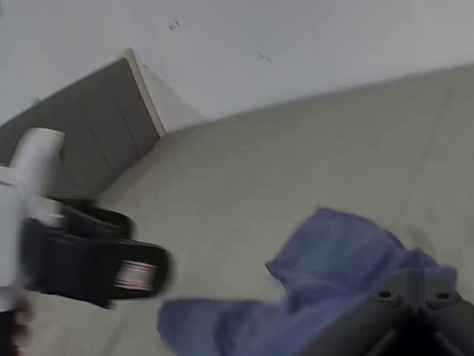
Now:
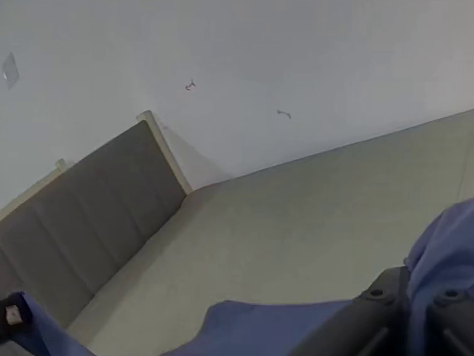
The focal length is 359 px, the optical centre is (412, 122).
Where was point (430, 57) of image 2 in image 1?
[414, 13]
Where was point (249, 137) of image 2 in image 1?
[228, 82]
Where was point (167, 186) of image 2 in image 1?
[142, 127]
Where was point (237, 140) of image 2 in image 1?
[215, 85]
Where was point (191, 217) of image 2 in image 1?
[162, 158]
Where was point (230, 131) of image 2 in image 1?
[209, 75]
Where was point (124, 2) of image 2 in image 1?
out of view
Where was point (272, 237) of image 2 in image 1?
[243, 173]
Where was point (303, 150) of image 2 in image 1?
[280, 98]
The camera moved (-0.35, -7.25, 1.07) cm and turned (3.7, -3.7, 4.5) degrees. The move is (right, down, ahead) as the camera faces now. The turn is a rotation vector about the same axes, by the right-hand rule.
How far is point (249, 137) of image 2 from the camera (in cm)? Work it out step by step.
Same point in image 1: (228, 82)
Lens distortion: too large to triangulate
Estimated depth ≈ 124.8 cm
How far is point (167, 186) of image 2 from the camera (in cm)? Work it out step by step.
Same point in image 1: (142, 127)
Lens distortion: too large to triangulate
Estimated depth ≈ 120.4 cm
